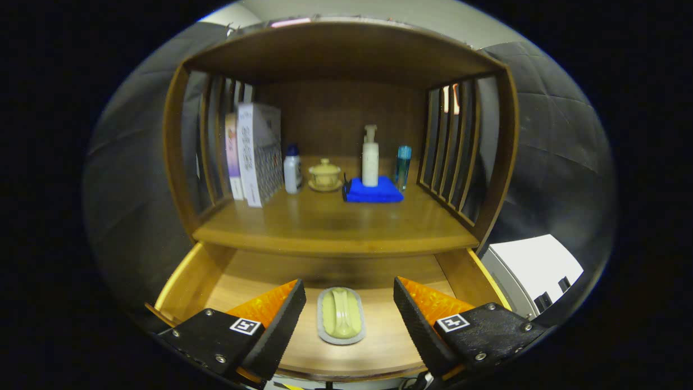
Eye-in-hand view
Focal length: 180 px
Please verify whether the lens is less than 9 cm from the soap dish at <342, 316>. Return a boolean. false
